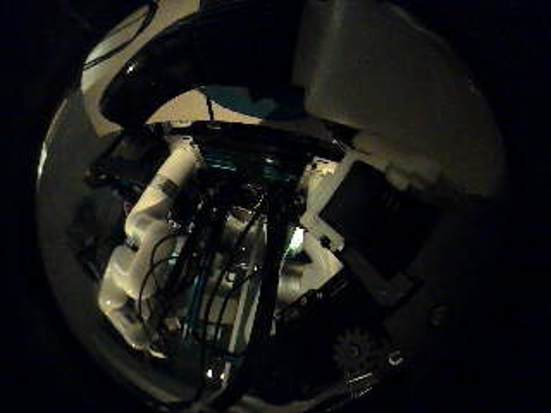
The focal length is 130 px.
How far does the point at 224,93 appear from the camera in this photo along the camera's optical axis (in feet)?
0.51

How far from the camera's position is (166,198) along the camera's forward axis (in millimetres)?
289

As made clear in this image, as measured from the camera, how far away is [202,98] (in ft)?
0.58

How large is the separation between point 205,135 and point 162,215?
0.26 m

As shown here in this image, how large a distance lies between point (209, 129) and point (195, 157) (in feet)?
0.32

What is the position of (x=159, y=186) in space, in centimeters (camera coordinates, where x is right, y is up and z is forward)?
(-31.0, 4.4, 27.5)

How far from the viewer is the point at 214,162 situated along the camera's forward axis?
399mm

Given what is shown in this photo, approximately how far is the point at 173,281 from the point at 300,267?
0.29 metres

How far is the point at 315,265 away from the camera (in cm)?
22.9

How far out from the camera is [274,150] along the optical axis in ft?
1.05

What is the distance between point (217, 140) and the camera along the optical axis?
0.32 meters

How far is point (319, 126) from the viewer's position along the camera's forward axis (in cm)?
19.3

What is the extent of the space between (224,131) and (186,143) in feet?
0.42

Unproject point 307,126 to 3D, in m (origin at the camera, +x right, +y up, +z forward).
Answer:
(0.057, 0.132, 0.199)

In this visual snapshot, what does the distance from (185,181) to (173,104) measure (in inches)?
8.85

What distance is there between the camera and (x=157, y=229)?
0.720 ft

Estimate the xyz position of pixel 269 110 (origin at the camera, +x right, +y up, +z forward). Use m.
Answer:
(-0.007, 0.139, 0.170)
